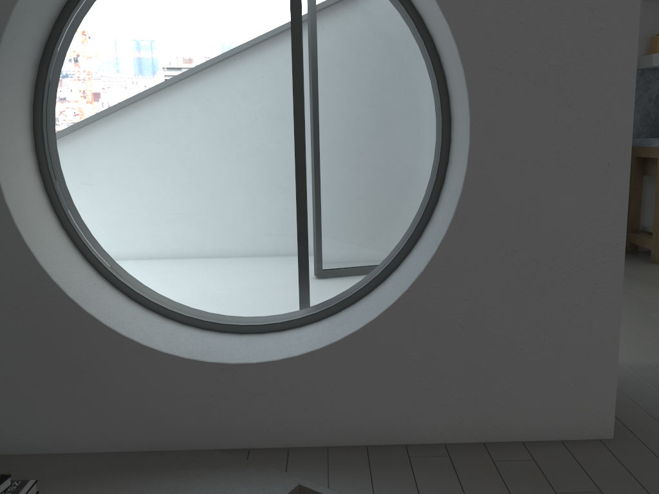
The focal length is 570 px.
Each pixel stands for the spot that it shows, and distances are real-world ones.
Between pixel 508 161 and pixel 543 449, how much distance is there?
3.11 feet

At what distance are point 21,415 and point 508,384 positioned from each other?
161cm

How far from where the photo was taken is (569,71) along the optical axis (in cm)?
173

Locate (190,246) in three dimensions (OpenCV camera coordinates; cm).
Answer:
(-532, 64, 2177)

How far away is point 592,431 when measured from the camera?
1.92m

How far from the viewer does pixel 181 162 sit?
21634mm

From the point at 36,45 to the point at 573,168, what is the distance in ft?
5.87

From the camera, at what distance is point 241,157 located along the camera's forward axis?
22.0 metres

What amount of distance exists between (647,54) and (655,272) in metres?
1.82

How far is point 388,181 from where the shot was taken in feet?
159

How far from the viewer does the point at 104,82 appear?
102ft

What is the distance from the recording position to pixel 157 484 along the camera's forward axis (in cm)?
172

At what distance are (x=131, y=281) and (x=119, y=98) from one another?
53.9ft

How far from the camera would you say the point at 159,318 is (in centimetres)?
208

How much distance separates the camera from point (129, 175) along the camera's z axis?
21.2 meters

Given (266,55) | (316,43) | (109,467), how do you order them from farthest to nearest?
1. (316,43)
2. (266,55)
3. (109,467)

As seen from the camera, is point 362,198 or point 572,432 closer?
point 572,432

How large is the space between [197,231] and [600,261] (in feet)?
68.5

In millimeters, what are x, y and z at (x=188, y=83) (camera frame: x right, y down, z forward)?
(-5243, -5469, 21269)

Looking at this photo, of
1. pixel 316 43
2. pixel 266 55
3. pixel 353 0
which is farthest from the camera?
pixel 353 0

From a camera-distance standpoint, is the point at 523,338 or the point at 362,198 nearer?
the point at 523,338

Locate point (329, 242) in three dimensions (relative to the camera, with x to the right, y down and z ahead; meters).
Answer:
(-0.03, 1.11, 48.86)

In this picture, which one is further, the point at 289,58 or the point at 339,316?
the point at 289,58
